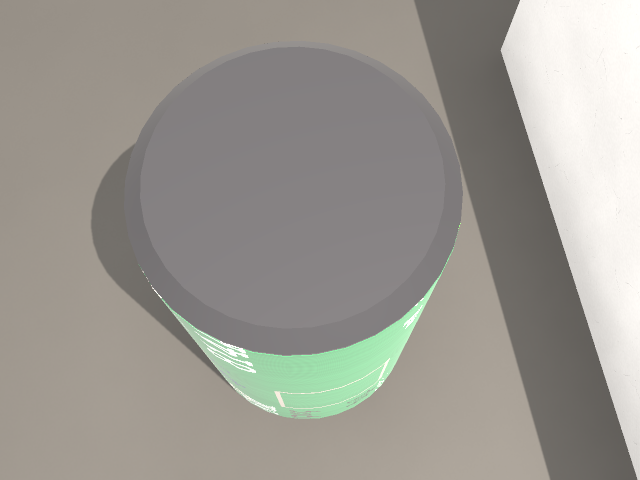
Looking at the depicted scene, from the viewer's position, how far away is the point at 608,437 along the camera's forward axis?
9.82 inches

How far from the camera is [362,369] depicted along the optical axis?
176 mm

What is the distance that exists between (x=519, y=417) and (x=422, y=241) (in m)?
0.132

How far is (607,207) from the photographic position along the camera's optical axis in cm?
22.9

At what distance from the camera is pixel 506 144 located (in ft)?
0.929

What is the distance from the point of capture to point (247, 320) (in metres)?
0.138

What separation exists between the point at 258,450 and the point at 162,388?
0.038 meters

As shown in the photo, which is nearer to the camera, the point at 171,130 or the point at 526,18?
the point at 171,130

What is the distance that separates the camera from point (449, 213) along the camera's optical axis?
0.146 metres

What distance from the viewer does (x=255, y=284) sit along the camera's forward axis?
0.140 metres

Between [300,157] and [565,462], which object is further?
[565,462]

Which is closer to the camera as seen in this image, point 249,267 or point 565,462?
point 249,267

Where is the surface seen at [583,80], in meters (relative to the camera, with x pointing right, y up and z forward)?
(0.078, 0.047, 0.229)

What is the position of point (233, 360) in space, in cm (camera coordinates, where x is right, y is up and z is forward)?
(-1.8, -2.5, 16.0)

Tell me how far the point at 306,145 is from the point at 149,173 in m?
0.030

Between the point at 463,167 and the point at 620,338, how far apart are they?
82 millimetres

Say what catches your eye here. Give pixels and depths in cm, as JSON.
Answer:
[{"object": "can", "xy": [295, 219], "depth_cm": 14.4}]

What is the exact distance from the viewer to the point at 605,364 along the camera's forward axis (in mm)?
253
